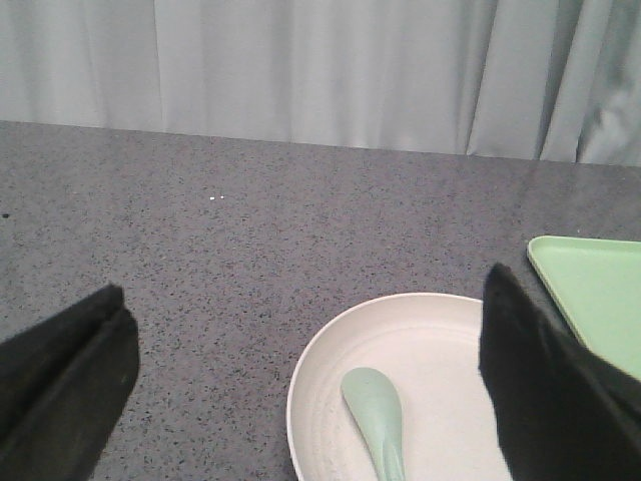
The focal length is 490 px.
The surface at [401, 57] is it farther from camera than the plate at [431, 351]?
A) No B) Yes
B
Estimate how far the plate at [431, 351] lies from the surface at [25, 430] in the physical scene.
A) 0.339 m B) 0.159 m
A
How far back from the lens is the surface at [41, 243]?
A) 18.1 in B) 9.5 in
A
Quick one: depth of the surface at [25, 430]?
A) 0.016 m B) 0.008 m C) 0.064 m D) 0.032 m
C
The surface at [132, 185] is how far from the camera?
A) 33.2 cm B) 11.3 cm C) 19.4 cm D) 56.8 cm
D
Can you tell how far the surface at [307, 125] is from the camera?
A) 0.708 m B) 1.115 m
A
